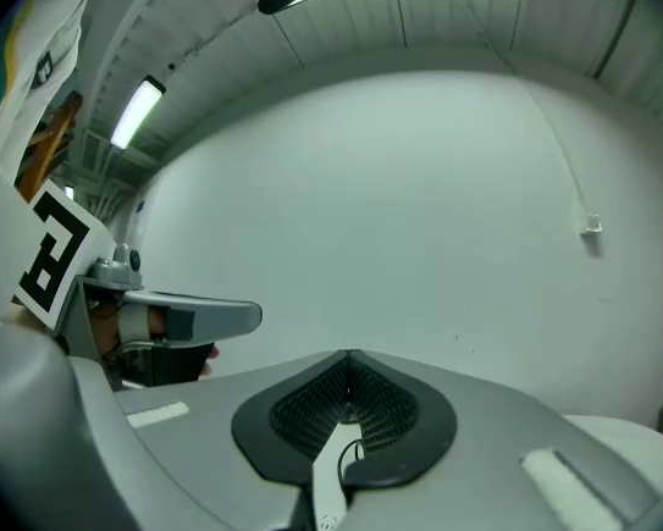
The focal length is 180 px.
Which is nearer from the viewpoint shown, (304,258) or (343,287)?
(343,287)

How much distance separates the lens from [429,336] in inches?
18.65

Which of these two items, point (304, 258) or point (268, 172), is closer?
point (304, 258)

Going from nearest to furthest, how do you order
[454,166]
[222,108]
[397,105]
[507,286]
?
[507,286] → [454,166] → [397,105] → [222,108]

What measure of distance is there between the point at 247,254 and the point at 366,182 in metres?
0.56

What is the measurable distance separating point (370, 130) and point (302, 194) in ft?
1.28

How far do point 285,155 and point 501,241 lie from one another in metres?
0.92

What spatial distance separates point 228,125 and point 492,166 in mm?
1527

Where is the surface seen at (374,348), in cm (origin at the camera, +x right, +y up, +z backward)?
(12.7, -25.5, -52.6)

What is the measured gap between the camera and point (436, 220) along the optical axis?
19.97 inches

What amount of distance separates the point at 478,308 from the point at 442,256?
0.19m

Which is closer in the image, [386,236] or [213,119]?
[386,236]

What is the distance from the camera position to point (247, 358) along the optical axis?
2.265ft

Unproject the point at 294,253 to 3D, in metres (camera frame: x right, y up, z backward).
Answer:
(-0.134, 0.044, -0.670)

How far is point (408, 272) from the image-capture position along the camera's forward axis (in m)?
0.52

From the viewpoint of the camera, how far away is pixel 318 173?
687 millimetres

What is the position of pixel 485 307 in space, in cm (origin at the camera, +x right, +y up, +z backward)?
(44.1, -12.4, -42.3)

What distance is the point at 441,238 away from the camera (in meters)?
0.50

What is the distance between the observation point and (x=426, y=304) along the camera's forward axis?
0.49 meters

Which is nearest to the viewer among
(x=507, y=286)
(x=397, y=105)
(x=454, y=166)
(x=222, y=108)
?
(x=507, y=286)

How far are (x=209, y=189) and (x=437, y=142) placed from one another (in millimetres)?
1193

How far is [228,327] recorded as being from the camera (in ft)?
0.39

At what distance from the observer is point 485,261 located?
43.8cm
